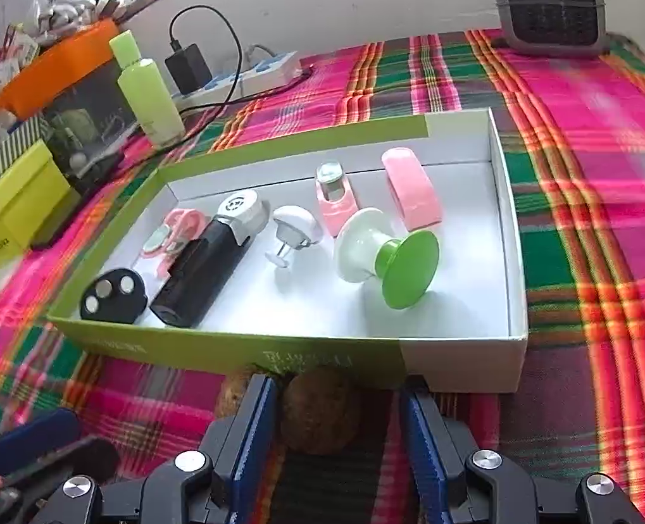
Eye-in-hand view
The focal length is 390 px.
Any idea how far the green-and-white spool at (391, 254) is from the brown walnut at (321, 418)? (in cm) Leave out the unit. 6.5
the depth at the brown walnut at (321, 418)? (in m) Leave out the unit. 0.115
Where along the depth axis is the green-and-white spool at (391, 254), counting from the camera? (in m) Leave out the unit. 0.144
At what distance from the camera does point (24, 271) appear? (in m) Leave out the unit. 0.354
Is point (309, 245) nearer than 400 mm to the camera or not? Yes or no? yes
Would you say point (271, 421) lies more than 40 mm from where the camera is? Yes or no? yes
